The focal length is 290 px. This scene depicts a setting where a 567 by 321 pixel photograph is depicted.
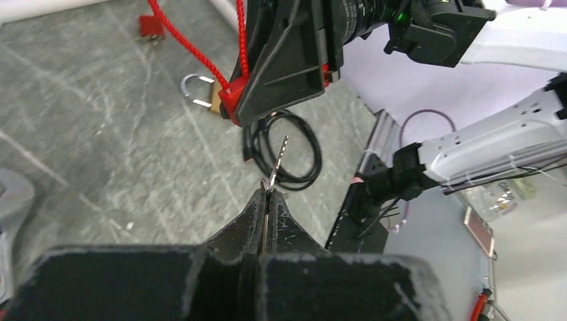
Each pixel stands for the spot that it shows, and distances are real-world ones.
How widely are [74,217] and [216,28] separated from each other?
1.328ft

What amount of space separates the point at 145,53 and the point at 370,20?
0.335 metres

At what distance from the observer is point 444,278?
679mm

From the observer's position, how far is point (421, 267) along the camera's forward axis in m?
0.033

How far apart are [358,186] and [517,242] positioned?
0.981 meters

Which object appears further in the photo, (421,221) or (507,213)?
(507,213)

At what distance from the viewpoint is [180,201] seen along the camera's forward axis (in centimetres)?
38.0

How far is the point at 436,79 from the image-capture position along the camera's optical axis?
0.705 meters

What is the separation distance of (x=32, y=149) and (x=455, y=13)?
0.444m

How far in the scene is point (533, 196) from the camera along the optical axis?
0.872 meters

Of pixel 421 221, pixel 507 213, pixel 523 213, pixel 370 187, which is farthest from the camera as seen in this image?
pixel 523 213

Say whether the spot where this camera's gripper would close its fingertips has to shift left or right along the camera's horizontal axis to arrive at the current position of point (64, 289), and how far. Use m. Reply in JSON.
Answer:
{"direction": "left", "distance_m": 0.018}

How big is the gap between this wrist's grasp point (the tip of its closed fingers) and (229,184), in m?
0.294

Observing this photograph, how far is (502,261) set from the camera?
1241 millimetres

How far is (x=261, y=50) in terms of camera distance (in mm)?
233

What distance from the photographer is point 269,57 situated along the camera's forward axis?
0.215m

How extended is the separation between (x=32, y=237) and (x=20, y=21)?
10.37 inches

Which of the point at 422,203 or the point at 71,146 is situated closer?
the point at 71,146

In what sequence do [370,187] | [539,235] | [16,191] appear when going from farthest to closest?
[539,235] > [370,187] > [16,191]

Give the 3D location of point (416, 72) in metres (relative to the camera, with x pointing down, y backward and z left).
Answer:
(-0.222, -0.711, -0.332)

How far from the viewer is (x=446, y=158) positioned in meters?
0.480

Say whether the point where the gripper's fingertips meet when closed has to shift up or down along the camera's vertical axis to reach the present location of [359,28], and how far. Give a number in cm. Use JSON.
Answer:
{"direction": "up", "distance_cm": 13.8}

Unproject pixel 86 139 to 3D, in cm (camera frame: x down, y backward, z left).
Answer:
(-2.7, -34.1, 23.4)

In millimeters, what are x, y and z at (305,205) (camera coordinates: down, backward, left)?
(76, -506, -39)

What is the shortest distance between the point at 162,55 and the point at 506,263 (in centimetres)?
153.0

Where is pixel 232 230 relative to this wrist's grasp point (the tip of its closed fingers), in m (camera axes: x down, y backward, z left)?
(0.004, 0.057, 0.010)

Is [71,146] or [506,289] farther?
[506,289]
